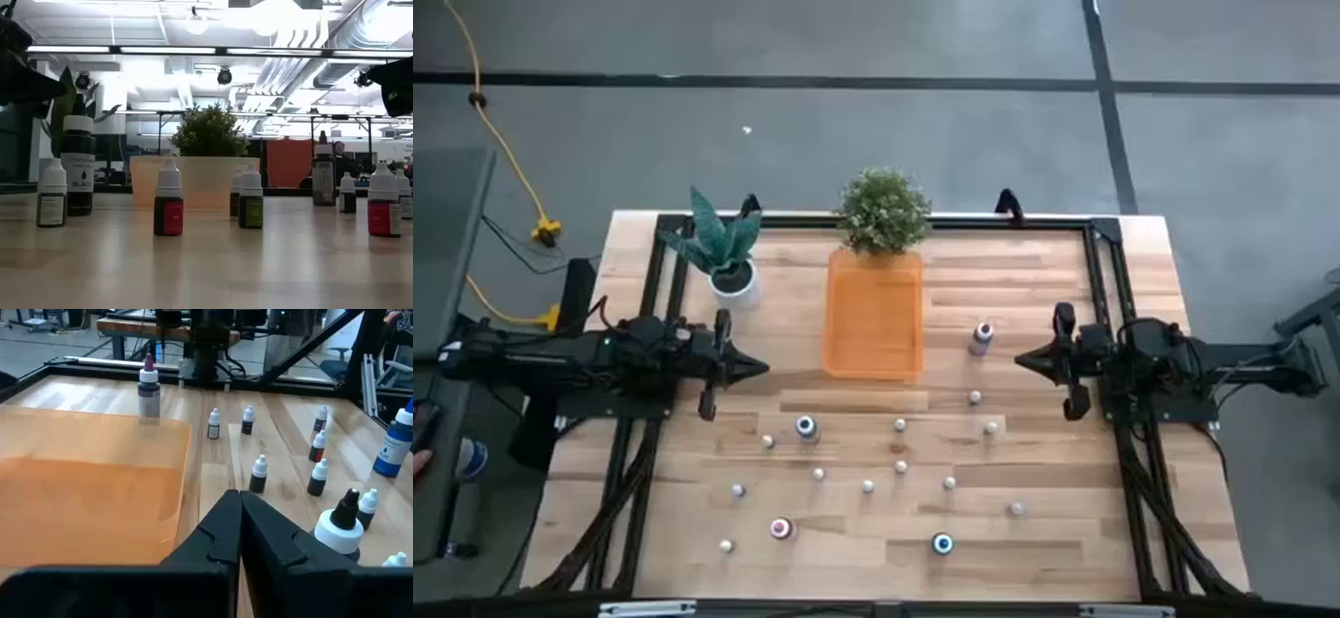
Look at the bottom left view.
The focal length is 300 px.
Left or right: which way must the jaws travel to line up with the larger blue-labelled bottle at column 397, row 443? right
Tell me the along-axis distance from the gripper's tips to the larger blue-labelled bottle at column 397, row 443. 0.30 meters
